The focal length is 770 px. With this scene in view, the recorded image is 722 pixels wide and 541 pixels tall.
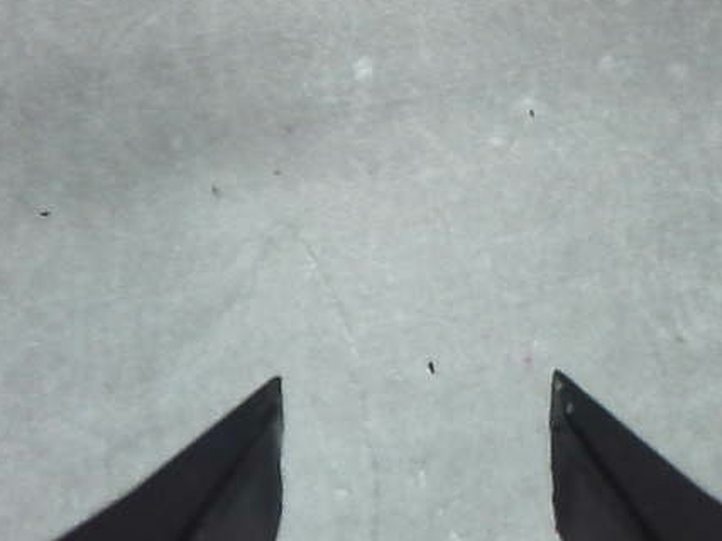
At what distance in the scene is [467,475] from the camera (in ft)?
1.129

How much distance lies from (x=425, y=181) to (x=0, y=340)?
0.196m

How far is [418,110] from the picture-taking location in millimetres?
346

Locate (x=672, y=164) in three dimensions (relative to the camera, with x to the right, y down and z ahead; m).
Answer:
(0.144, -0.049, 0.344)

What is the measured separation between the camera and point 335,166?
1.137 ft

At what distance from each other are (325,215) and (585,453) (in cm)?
25.6

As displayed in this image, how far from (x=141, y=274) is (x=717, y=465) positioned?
271 mm

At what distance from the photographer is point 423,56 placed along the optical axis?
346 millimetres

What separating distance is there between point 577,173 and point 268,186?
0.141 m

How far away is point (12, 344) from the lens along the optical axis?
1.141 ft

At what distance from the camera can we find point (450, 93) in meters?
0.346

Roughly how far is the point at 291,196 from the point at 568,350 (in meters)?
0.143

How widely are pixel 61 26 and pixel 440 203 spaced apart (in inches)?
7.34

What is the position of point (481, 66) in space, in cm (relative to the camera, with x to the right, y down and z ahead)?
(5.5, -9.4, 34.6)

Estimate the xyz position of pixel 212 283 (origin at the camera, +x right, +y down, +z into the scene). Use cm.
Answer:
(-6.5, 0.5, 34.7)

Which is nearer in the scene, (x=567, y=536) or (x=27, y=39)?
(x=567, y=536)

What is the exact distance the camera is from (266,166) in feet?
1.138

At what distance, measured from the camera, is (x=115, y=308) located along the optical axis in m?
0.347

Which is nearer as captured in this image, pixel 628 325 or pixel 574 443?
pixel 574 443

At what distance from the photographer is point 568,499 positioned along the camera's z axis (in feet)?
0.360
